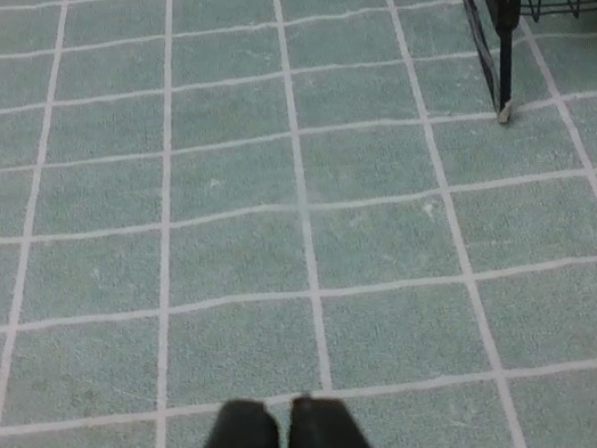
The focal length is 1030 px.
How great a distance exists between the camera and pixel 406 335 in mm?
304

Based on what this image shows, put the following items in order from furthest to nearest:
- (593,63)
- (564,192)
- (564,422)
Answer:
(593,63) > (564,192) > (564,422)

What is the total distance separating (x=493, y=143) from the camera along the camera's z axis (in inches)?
14.32

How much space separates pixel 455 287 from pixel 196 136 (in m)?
0.119

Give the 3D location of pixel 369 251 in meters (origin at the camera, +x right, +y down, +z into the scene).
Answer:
(0.023, 0.009, 0.330)

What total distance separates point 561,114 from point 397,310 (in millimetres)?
110

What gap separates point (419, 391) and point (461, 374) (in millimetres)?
13

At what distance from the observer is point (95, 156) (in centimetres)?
37.5

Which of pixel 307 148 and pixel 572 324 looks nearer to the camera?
pixel 572 324

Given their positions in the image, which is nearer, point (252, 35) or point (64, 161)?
point (64, 161)

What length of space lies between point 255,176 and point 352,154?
3.5 centimetres

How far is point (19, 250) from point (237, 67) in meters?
0.120

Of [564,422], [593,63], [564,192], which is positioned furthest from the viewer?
[593,63]

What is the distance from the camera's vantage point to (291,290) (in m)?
0.320

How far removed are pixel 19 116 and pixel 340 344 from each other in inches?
6.77

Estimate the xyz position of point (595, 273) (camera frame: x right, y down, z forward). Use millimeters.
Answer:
(90, 15, 316)

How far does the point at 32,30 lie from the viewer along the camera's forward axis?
443 mm

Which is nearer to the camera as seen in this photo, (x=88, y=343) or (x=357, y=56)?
(x=88, y=343)

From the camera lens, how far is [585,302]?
30.8cm

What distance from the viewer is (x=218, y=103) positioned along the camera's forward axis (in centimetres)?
39.4

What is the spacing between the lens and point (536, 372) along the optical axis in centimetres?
29.1

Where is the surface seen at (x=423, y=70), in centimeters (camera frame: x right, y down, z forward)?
(4.8, -6.0, 39.9)

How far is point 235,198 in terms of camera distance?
352 millimetres
